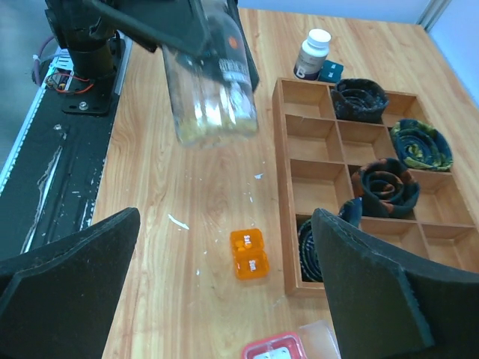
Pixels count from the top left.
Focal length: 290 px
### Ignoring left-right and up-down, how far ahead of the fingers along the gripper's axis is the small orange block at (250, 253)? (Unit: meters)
Still 0.076 m.

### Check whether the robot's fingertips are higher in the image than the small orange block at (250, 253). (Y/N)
Y.

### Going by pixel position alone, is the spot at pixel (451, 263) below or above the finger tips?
In the photo, the spot at pixel (451, 263) is below the finger tips.

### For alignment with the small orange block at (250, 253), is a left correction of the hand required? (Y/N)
N

